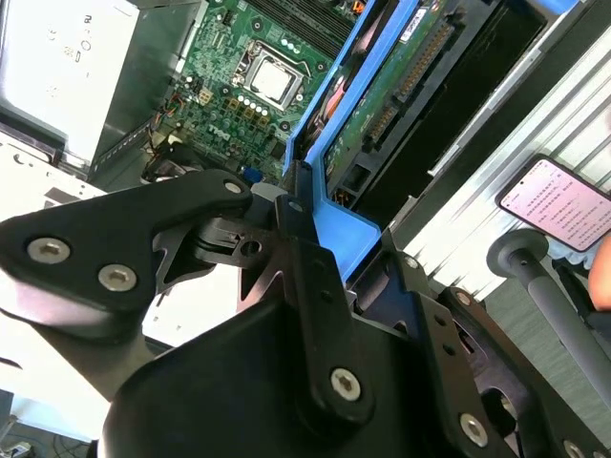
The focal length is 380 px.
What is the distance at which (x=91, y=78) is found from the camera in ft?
0.892

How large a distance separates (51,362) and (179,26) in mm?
361

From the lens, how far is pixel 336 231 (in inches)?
5.11

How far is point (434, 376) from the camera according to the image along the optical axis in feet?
0.251

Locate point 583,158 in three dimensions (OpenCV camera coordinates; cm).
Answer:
(33.9, -8.3, 45.4)

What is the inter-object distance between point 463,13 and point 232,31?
1.071ft

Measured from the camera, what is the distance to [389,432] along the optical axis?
67 mm

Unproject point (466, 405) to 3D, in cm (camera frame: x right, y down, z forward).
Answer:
(3.1, 3.5, 7.3)

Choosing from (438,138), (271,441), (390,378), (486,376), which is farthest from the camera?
(438,138)

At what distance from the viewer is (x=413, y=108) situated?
0.398 feet

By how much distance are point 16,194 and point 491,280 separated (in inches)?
22.93

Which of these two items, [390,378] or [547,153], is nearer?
[390,378]

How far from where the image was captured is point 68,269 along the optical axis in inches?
2.50

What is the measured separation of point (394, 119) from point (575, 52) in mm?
195

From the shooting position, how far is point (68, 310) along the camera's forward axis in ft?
0.200

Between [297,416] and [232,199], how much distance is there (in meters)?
0.059

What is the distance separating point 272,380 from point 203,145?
0.413 meters

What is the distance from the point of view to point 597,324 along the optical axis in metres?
0.637

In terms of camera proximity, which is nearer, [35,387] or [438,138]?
[35,387]

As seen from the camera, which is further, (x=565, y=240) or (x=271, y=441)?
(x=565, y=240)

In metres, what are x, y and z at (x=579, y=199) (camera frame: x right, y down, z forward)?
(0.345, -0.034, 0.471)

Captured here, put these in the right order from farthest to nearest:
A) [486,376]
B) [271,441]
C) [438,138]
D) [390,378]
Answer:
[438,138], [486,376], [390,378], [271,441]

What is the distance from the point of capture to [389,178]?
0.436ft
